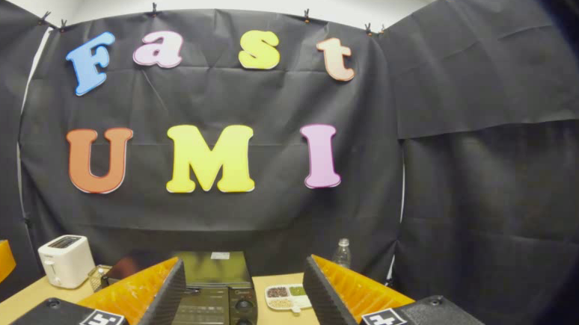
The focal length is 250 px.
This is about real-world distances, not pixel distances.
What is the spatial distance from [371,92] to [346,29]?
50.0cm

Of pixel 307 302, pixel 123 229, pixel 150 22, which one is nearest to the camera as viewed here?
pixel 307 302

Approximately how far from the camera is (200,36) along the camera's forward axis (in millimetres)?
931

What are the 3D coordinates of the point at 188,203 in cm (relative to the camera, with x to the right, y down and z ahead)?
(-38.3, 18.1, 85.4)

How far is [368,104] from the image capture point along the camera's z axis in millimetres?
1162

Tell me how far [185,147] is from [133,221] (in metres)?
0.40

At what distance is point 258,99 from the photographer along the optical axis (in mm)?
1014

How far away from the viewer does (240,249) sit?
2.903 ft

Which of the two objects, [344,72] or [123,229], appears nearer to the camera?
[123,229]

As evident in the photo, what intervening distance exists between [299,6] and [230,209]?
4.400 feet

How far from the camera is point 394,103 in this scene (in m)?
1.21

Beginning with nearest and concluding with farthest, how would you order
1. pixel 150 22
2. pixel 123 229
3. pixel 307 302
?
1. pixel 307 302
2. pixel 123 229
3. pixel 150 22

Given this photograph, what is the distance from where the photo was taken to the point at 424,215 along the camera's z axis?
38.69 inches

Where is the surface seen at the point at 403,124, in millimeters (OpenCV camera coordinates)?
(610, -225, 1151)

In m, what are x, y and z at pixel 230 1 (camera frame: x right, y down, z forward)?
(-0.266, -1.039, 1.030)

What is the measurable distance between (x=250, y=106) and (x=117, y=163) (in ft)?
2.03

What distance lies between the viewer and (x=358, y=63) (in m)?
1.19

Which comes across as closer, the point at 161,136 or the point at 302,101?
the point at 161,136

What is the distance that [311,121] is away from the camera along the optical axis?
1064 mm

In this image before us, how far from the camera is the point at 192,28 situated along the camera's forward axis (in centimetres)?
91.9

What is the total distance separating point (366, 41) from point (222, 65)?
0.91m

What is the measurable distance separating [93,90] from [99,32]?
405 millimetres

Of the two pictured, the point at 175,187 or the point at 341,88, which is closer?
the point at 175,187
